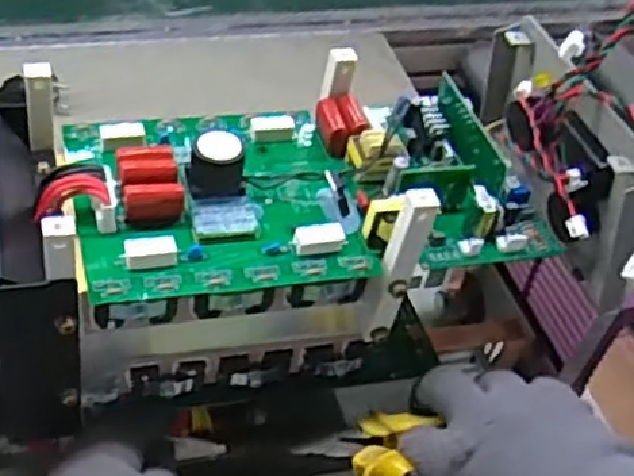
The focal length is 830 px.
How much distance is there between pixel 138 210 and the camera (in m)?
0.383

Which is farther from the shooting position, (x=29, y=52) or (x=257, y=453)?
(x=29, y=52)

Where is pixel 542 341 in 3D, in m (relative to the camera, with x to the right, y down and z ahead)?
(0.137, 0.065, 0.526)

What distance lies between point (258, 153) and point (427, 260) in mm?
104

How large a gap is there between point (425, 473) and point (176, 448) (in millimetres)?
140

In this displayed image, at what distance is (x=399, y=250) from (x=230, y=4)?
0.599 meters

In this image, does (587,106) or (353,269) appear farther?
(587,106)

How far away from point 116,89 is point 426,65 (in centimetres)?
32.7

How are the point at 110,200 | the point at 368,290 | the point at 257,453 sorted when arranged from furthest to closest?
the point at 257,453 → the point at 368,290 → the point at 110,200

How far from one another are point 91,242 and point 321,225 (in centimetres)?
10.7

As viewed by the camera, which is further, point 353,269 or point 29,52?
point 29,52

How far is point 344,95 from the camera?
17.93 inches

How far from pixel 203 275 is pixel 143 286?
0.091 ft

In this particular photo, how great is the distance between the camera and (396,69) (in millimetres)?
861

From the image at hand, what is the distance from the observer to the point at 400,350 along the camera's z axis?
478mm

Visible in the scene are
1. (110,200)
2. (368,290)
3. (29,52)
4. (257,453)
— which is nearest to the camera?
(110,200)

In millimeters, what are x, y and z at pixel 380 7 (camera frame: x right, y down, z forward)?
(67, -253, 957)

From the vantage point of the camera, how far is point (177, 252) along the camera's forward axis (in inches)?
14.52

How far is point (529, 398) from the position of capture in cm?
42.5

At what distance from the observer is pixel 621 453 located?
0.391 metres

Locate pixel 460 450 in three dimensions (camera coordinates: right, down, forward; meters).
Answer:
(0.066, 0.100, 0.391)

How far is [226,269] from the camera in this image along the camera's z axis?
0.376m

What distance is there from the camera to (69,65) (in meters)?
0.776
